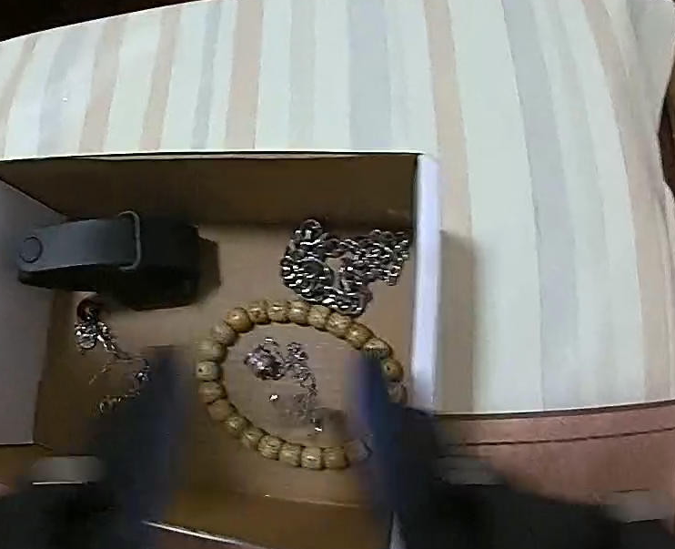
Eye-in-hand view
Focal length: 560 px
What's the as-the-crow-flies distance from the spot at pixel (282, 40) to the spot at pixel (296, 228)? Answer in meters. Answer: 0.102 meters.
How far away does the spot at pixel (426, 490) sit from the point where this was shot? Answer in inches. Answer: 3.3 inches.
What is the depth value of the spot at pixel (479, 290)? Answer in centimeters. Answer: 22.5 centimeters.
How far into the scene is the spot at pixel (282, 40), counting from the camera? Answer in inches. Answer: 10.4 inches.
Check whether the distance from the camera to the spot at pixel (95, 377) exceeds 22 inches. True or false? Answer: False.
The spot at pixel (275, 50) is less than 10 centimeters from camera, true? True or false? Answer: False.
